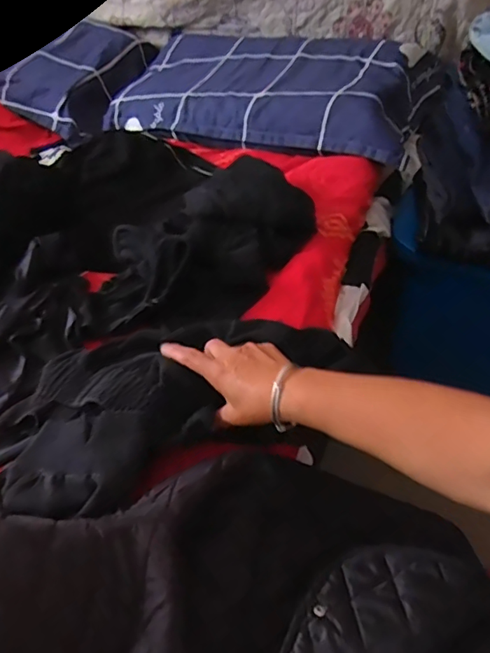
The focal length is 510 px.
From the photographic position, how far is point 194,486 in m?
0.46

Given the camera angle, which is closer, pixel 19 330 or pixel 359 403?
pixel 359 403

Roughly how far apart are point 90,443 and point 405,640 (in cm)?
31.6

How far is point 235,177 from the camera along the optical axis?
0.75 metres

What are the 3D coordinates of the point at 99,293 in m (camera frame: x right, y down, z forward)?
(-0.203, -0.047, 0.711)

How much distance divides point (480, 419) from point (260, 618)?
23.9cm

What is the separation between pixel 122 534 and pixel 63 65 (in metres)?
1.03

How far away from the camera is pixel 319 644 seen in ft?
1.27

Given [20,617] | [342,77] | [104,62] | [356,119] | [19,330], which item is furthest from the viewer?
[104,62]

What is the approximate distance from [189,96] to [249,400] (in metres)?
0.75

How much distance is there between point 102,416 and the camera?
49.5 centimetres

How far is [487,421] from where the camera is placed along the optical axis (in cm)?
36.1

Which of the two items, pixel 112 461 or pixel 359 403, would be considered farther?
pixel 112 461

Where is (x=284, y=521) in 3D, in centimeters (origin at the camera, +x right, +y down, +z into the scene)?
(3.7, 18.0, 46.9)

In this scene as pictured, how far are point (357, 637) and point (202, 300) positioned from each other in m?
0.41

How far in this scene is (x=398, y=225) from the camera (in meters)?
0.88

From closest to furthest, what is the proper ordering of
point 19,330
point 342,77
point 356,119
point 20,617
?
point 20,617
point 19,330
point 356,119
point 342,77

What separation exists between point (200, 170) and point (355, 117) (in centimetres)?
27.8

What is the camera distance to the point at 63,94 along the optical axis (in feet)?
3.56

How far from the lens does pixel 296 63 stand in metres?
1.01

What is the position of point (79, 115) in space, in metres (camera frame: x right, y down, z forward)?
(-0.355, -0.451, 1.089)

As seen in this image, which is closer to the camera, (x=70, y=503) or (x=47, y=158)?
(x=70, y=503)

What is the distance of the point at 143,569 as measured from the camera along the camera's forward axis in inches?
16.12
